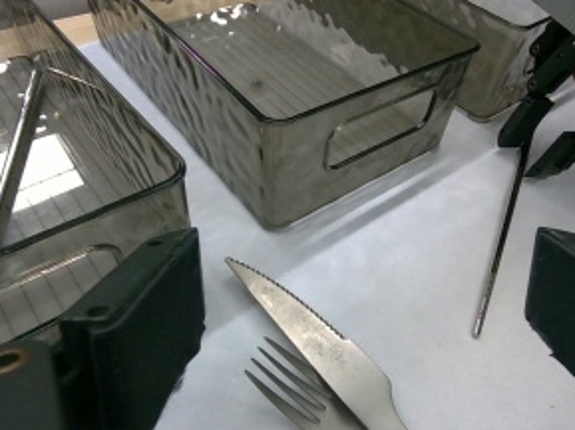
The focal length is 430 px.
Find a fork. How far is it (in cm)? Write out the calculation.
Position in the image: (327, 421)
Edge pixels: (293, 420), (327, 386)
Size in pixels = sqrt((327 - 293)^2 + (420 - 386)^2) = 48 px
Physical size: about 1.9 cm
Depth = focal length * physical size / size in pixels = 430 * 1.9 / 48 = 17.0 cm
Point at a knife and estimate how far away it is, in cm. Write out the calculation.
Position in the image: (357, 381)
Edge pixels: (314, 369), (349, 339)
Size in pixels = sqrt((349 - 314)^2 + (369 - 339)^2) = 46 px
Physical size: about 2.0 cm
Depth = focal length * physical size / size in pixels = 430 * 2.0 / 46 = 18.7 cm
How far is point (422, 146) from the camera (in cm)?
29.1
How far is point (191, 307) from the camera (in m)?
0.09
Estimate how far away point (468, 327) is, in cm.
21.7
